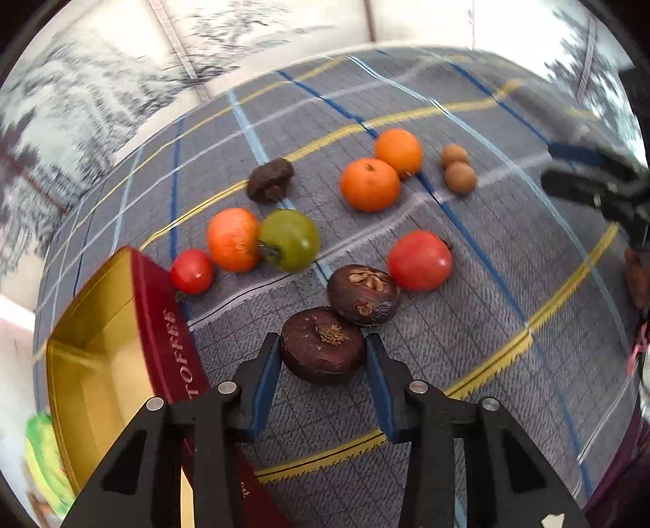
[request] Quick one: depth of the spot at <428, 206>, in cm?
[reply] 16.7 cm
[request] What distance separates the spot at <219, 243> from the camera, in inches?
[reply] 5.5 in
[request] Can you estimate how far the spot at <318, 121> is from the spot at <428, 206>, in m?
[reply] 0.168 m
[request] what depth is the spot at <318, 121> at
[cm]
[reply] 24.5 cm
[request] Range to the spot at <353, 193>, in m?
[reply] 0.156 m
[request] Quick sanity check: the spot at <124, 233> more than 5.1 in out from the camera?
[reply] yes
